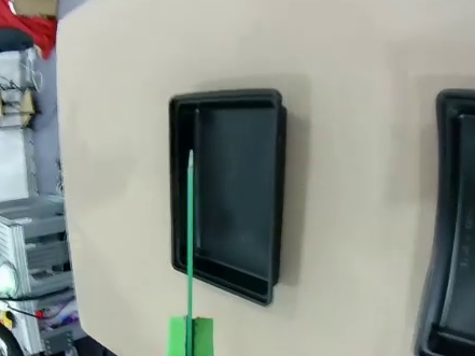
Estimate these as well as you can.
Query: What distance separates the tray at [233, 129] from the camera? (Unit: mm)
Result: 367
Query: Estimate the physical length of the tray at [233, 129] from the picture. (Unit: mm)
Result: 189
